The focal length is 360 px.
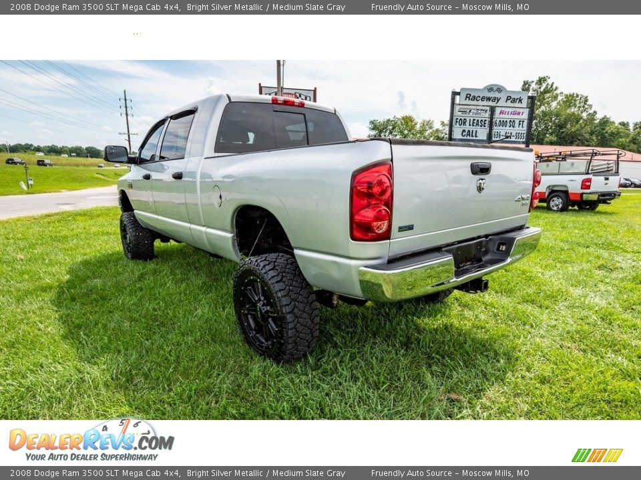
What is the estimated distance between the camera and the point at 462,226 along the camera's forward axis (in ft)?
7.66

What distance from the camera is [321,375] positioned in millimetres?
2330

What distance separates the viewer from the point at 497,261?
2.56m

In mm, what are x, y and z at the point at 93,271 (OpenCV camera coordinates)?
(-2818, 386, 4520)

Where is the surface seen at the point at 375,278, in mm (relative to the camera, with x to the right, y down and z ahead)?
(282, 197, 1864)

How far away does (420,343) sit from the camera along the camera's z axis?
106 inches

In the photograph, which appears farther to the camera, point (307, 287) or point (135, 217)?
point (135, 217)

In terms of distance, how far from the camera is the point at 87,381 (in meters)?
2.30

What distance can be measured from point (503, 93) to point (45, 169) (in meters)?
42.7

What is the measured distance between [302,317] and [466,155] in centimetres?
144

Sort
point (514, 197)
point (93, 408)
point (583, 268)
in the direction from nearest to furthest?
point (93, 408) < point (514, 197) < point (583, 268)

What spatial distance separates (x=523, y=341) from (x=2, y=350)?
12.7 ft

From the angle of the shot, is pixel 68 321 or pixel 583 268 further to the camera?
pixel 583 268

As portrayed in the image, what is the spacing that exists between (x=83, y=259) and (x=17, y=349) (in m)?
2.75

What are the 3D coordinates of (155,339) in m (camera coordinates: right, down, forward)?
(-1.26, 0.76, 2.79)

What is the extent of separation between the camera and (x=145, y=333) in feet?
9.48

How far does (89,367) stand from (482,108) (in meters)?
14.8

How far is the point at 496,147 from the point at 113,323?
3298 mm

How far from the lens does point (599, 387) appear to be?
221 centimetres

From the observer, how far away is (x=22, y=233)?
700 cm

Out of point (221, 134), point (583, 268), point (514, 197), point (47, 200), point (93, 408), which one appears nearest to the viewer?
point (93, 408)

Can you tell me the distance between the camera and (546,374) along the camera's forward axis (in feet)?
7.72

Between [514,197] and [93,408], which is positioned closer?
[93,408]
